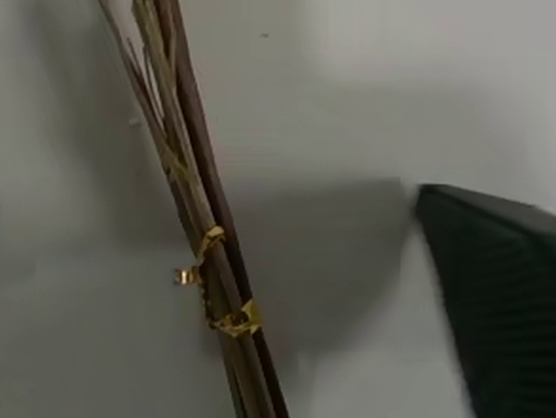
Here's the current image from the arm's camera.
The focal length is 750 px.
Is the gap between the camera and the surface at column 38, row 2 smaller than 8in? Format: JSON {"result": true}
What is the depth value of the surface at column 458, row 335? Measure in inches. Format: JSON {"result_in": 3.8}
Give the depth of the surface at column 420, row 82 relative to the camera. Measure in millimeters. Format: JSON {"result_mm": 110}
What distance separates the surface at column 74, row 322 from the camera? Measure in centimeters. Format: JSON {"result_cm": 10.5}
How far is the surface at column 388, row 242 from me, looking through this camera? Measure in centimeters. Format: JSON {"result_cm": 11.1}
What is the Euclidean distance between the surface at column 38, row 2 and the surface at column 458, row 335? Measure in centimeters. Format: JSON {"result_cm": 7.1}
